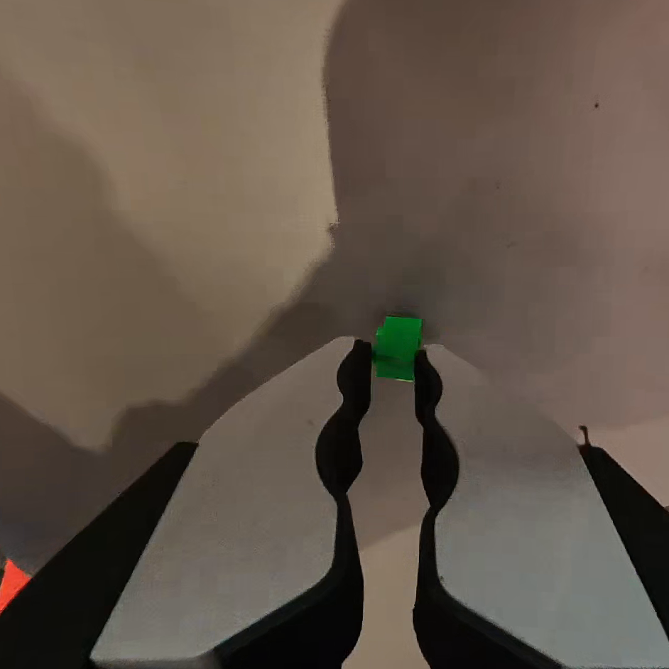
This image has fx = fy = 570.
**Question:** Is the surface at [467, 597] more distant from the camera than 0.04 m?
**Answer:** Yes

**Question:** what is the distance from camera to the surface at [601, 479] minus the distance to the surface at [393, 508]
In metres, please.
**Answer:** -0.124 m

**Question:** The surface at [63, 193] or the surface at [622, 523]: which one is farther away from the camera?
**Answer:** The surface at [63, 193]

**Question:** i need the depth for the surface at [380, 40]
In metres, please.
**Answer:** 0.113 m

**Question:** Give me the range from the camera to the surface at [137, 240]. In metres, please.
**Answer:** 0.156 m

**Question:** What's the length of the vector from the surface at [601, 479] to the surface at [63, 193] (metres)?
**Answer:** 0.138 m

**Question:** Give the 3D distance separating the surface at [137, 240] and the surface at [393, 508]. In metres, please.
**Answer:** 0.125 m

